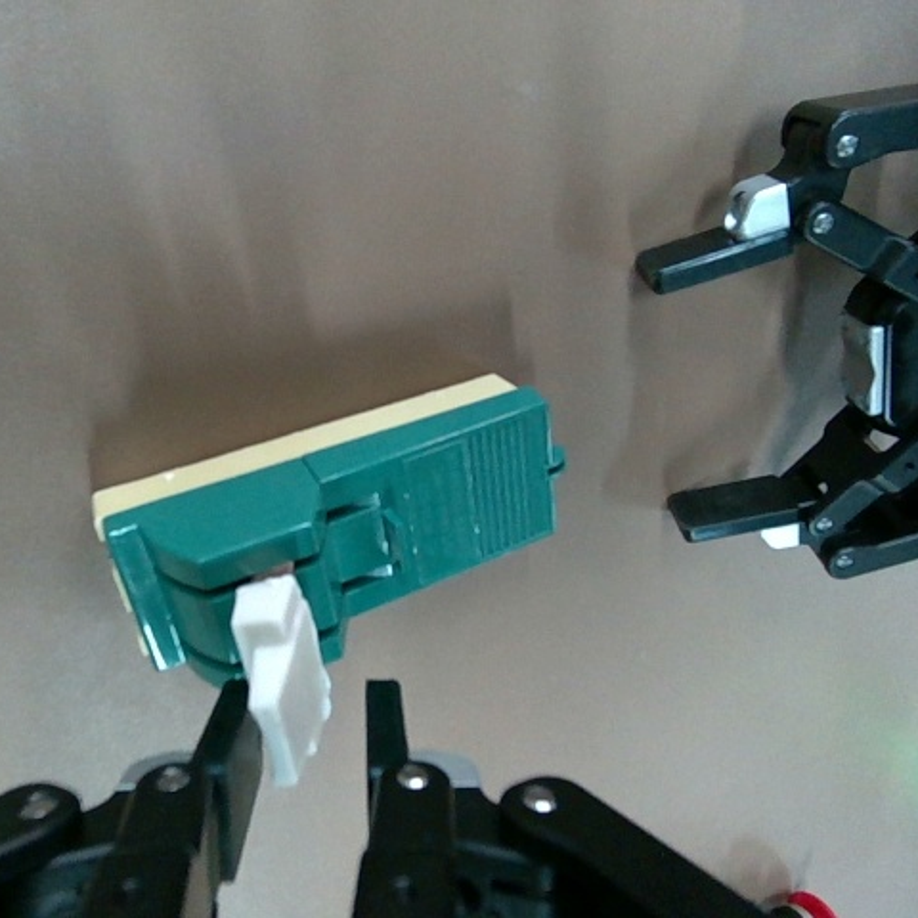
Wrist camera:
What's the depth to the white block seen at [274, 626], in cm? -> 15.2 centimetres
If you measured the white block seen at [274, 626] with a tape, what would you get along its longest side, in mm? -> 39 millimetres
